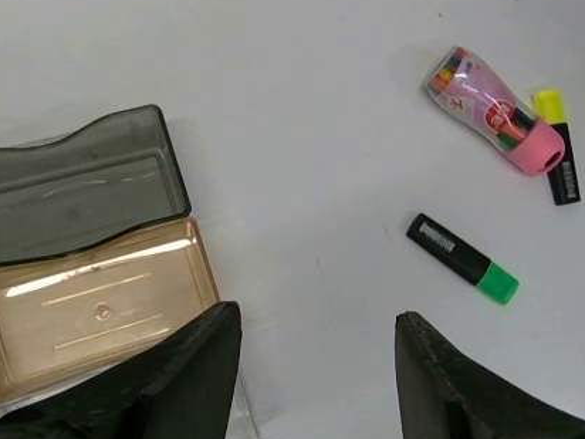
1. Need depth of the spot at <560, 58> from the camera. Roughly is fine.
52 centimetres
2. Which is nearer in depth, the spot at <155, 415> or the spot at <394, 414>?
the spot at <155, 415>
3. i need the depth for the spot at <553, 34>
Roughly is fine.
52 centimetres
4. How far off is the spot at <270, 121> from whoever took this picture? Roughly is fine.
46 centimetres
